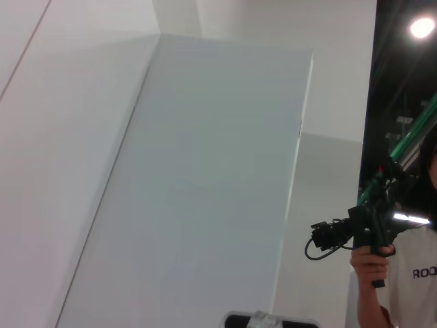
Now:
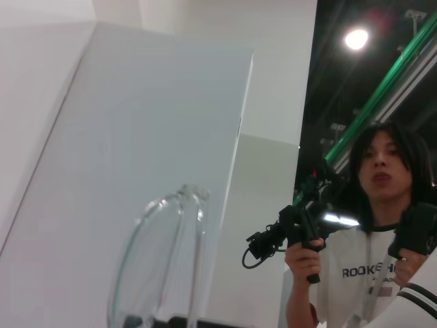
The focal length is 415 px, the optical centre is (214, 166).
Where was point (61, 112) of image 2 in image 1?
[131, 122]
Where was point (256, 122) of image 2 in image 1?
[316, 120]
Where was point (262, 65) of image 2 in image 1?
[321, 61]
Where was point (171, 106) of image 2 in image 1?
[232, 112]
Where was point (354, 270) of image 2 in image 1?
[425, 270]
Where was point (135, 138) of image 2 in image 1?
[199, 143]
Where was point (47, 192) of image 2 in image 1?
[121, 197]
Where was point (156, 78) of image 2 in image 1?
[217, 84]
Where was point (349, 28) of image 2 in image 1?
[413, 17]
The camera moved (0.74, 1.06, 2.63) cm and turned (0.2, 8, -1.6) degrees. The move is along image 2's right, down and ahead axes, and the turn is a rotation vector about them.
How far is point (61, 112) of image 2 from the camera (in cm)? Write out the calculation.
In image 1: (131, 122)
Lens distortion: small
Without the rotation = (131, 122) rotated by (-0.2, -8, 1.6) degrees = (70, 119)
Parallax in x = 70 - 61 = 9 px, too small to triangulate
Estimated depth ≈ 91.4 cm
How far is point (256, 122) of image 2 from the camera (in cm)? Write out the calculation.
In image 1: (316, 120)
Lens distortion: small
Without the rotation = (316, 120) rotated by (-0.2, -8, 1.6) degrees = (257, 125)
Parallax in y = 125 - 122 = 3 px, too small to triangulate
Estimated depth ≈ 209.0 cm
